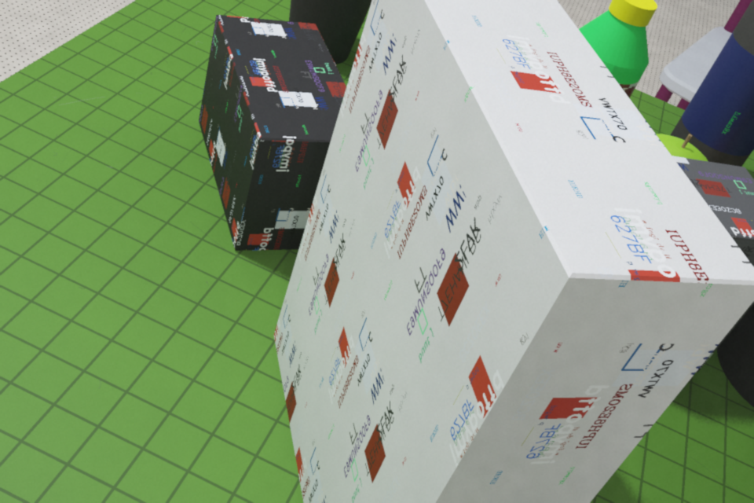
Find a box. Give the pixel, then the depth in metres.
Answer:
(269,125), 0.441 metres

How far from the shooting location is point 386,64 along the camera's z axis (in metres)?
0.303

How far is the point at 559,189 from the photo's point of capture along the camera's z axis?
211 mm

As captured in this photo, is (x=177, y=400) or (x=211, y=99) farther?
(x=211, y=99)

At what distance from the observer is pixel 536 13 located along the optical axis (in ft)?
0.941

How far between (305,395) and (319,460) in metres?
0.035

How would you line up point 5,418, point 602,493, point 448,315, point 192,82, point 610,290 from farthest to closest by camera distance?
1. point 192,82
2. point 602,493
3. point 5,418
4. point 448,315
5. point 610,290

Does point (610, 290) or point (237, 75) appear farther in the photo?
point (237, 75)

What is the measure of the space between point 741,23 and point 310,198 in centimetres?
35.8

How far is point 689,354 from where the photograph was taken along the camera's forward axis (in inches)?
8.69

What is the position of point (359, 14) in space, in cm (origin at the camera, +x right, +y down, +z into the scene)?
(-1.3, -17.7, 63.7)

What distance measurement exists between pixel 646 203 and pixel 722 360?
34.9 centimetres

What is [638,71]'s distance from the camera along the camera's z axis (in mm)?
601

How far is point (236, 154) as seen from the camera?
47.4cm

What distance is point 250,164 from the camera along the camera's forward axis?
17.64 inches

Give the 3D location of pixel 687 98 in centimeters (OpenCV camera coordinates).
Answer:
(61.4, -30.2, 168.5)

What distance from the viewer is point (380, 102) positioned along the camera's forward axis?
1.005ft

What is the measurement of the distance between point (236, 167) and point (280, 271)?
0.063 metres
